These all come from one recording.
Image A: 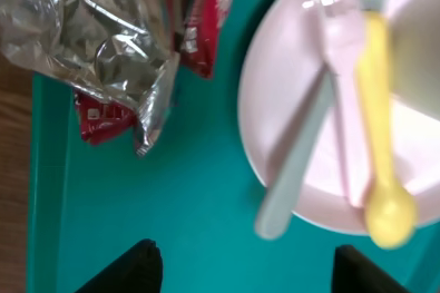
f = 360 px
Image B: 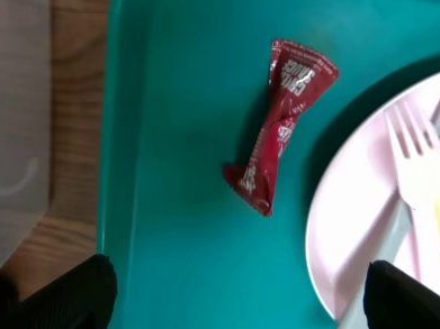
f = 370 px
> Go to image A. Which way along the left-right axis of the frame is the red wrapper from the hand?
left
